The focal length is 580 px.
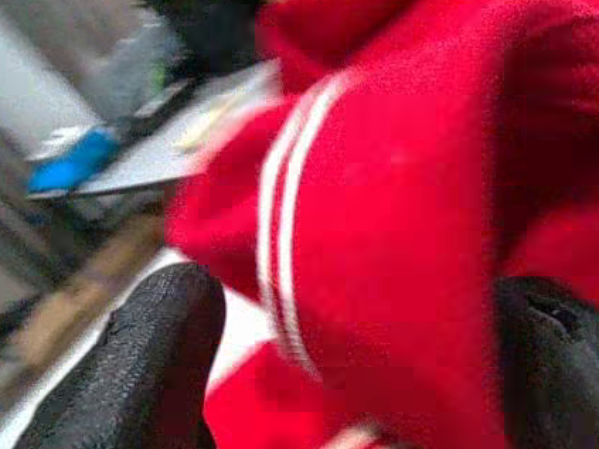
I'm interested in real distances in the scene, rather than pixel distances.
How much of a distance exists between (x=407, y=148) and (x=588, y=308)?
0.114ft

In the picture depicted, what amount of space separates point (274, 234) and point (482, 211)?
0.041 m

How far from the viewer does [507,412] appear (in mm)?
82

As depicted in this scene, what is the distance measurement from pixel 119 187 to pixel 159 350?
95.9 cm

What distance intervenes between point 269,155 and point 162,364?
64 mm

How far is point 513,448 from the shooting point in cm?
8.1

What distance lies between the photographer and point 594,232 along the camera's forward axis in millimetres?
103

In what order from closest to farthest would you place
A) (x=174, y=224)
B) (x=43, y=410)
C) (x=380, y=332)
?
(x=43, y=410)
(x=380, y=332)
(x=174, y=224)

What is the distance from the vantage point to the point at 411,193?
8.6 centimetres

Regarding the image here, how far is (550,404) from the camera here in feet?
0.237

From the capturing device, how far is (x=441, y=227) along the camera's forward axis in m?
0.083

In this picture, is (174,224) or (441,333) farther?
(174,224)

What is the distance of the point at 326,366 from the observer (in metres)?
0.107

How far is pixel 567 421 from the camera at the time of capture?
0.224 feet

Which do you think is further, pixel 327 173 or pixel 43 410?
pixel 327 173

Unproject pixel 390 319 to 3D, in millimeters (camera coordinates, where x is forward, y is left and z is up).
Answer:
(87, -14, -15)

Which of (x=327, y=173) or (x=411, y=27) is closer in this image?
(x=327, y=173)

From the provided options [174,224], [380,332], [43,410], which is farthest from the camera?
[174,224]

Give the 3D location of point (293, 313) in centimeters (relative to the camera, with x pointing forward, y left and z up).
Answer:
(10.5, 0.1, -1.7)

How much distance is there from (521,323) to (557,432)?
0.053ft

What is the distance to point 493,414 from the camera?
0.081 m

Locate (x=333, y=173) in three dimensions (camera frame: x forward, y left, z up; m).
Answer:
(0.102, -0.006, 0.009)

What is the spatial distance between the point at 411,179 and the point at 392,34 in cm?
9.9
